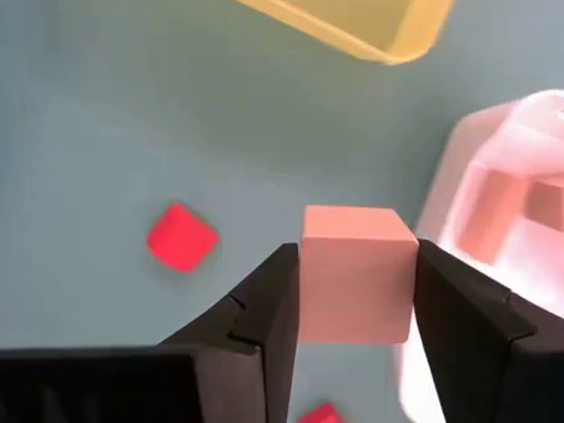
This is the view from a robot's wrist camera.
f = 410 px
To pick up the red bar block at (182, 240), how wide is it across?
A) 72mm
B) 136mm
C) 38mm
C
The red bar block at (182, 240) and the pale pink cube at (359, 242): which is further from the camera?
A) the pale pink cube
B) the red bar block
B
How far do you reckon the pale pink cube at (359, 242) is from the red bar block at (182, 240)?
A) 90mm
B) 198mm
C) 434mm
B
